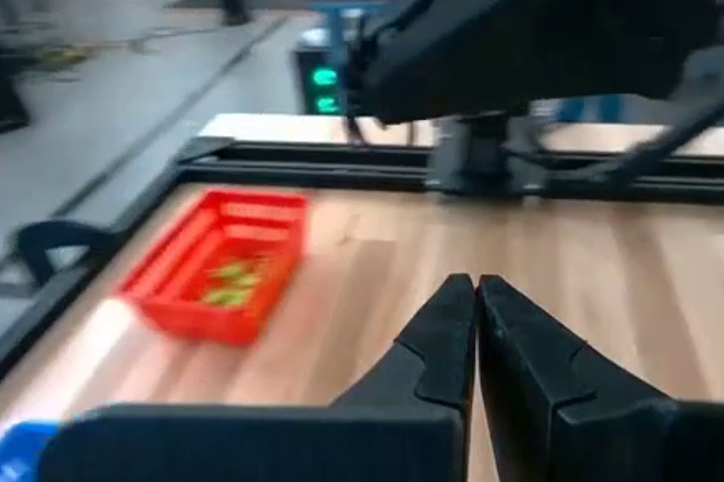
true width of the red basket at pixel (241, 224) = 16 cm.
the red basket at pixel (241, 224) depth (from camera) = 54 cm.
